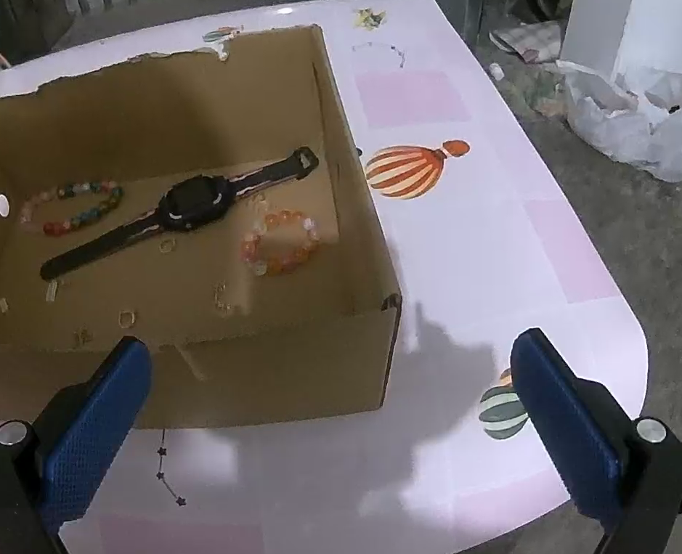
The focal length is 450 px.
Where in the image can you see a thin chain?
(402, 59)

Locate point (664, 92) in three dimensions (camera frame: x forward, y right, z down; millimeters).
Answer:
(1011, 1000, -520)

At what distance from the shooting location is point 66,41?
165.5 cm

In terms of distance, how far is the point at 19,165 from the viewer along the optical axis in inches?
12.17

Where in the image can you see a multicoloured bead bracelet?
(71, 207)

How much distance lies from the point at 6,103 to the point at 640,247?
3.744 feet

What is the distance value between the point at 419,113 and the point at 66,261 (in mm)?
329

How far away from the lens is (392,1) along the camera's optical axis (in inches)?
21.46

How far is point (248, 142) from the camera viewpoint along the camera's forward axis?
0.337 metres

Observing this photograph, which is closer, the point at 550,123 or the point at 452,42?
the point at 452,42

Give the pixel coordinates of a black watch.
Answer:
[181, 207]

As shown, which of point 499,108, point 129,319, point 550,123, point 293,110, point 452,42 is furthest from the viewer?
point 550,123

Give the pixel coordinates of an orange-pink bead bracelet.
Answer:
(277, 244)

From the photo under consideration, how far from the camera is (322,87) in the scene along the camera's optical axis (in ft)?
0.866

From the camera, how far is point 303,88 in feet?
1.007

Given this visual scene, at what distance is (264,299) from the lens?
0.921ft

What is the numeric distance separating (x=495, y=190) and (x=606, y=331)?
0.139 metres

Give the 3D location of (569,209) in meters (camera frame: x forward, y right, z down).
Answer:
(0.320, 0.182, -0.049)

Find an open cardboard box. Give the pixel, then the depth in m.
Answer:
[259,374], 0.170 m

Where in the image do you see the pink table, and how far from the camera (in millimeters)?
[478, 244], 301 millimeters

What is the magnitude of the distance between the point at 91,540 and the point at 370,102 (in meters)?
0.414

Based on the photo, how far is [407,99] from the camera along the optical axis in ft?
1.310

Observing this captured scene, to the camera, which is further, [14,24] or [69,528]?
[14,24]
